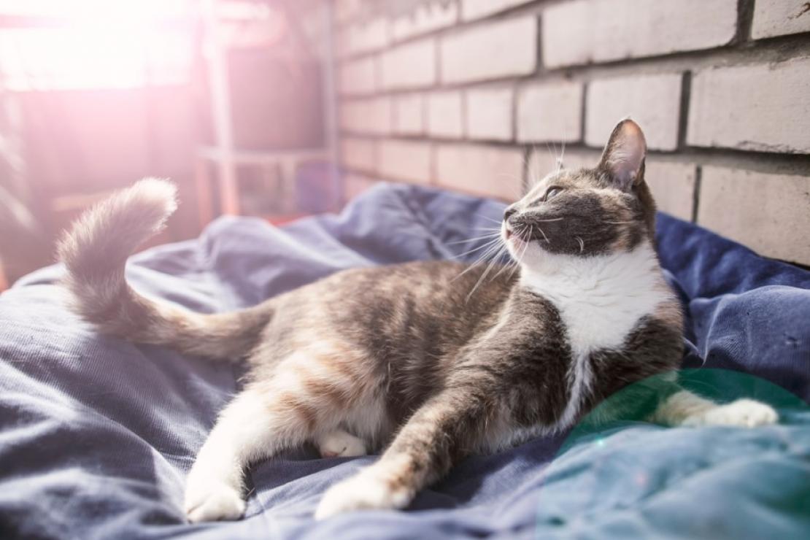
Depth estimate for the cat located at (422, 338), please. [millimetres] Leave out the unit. 763
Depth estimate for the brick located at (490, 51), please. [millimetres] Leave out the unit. 1137
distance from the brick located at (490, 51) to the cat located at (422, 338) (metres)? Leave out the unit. 0.558
